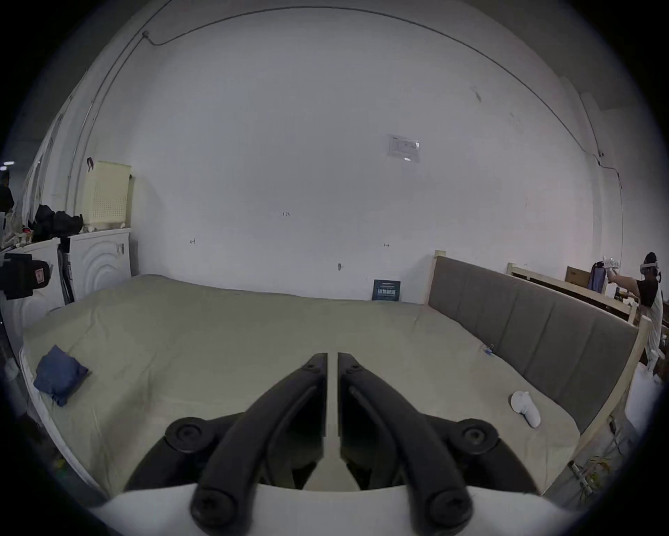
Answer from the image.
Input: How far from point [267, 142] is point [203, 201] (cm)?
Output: 55.2 cm or so.
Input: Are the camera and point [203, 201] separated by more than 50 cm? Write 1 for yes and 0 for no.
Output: 1
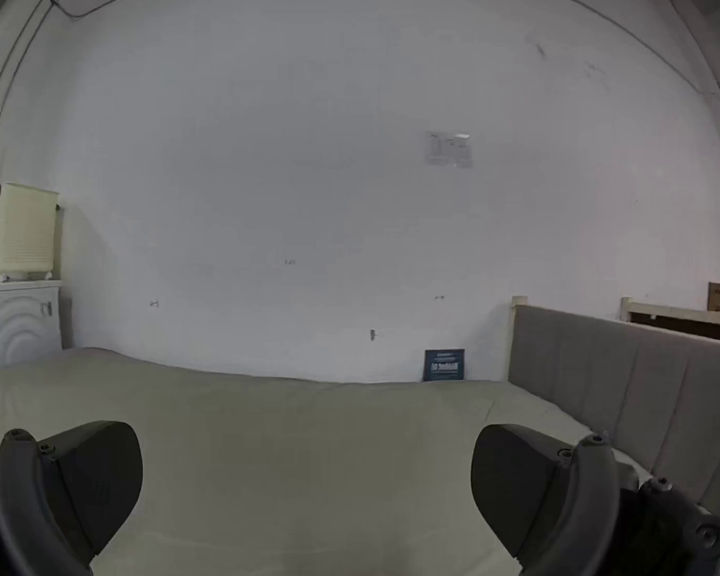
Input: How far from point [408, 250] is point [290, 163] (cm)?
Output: 60.9 cm or so.
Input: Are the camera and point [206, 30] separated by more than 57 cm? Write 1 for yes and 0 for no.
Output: 1
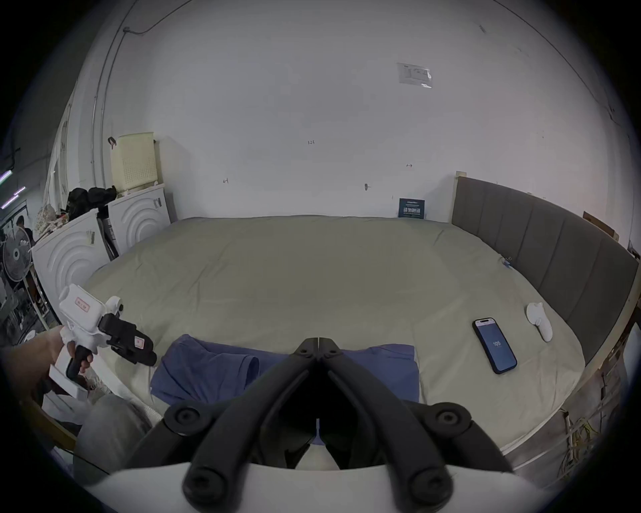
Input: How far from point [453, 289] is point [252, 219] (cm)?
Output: 113.7 cm or so.
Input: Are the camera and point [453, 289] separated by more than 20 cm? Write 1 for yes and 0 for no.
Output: 1
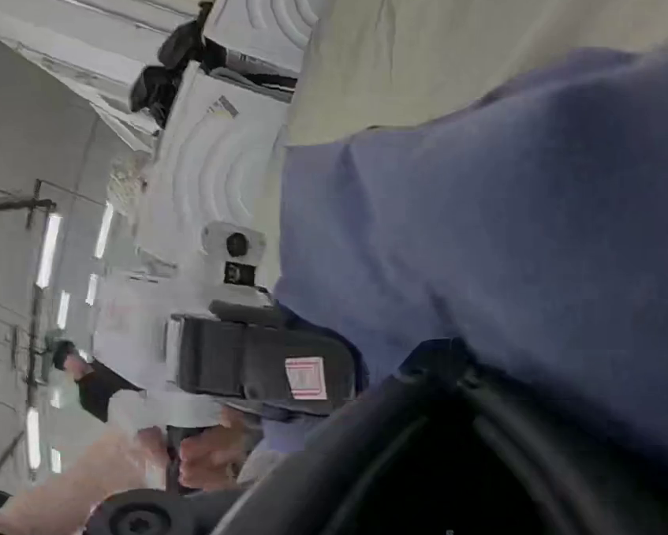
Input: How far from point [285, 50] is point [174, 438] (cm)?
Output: 127.0 cm or so.
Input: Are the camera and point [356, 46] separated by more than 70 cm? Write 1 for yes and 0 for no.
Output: 0
